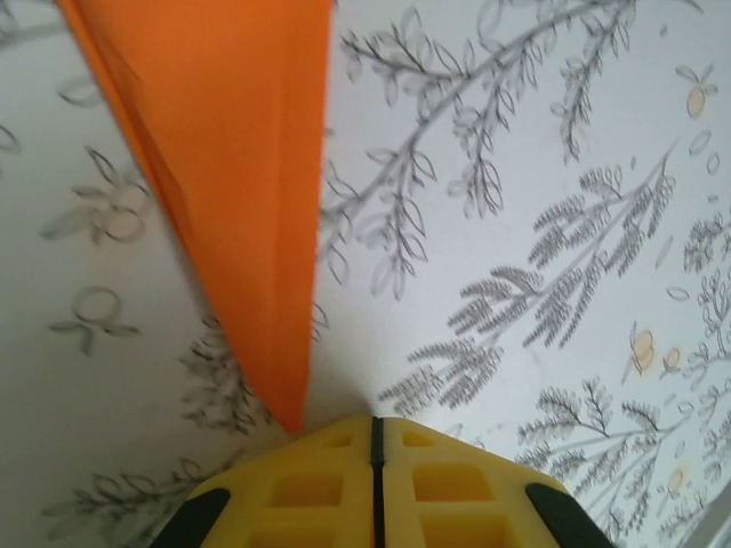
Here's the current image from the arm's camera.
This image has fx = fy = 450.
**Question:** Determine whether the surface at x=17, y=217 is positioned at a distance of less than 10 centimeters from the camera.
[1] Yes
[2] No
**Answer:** 1

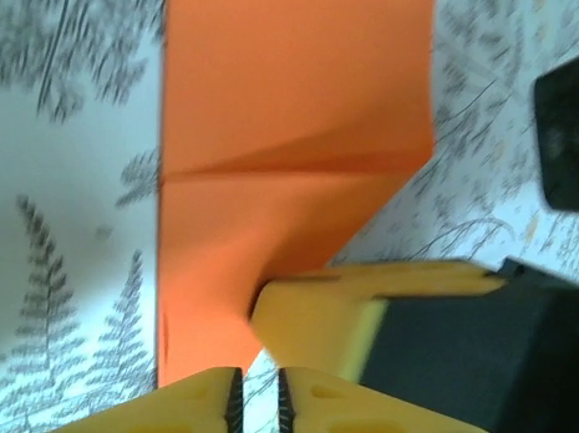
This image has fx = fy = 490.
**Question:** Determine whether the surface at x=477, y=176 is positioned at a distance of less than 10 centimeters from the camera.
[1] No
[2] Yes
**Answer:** 1

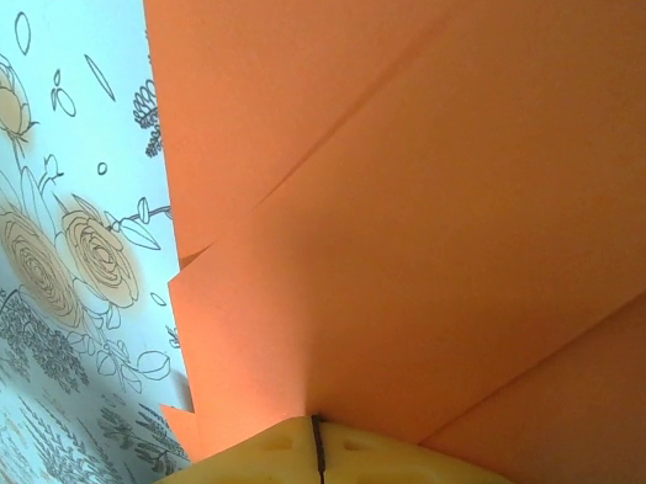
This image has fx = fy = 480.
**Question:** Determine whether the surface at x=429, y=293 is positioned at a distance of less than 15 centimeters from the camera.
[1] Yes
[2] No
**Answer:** 1

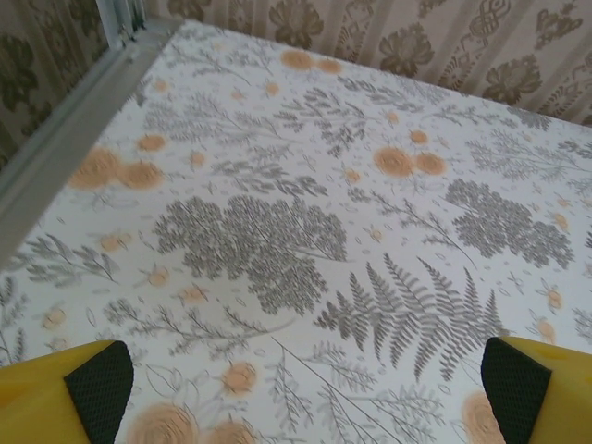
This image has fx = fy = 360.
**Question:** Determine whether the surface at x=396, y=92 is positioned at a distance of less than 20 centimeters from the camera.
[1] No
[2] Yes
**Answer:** 1

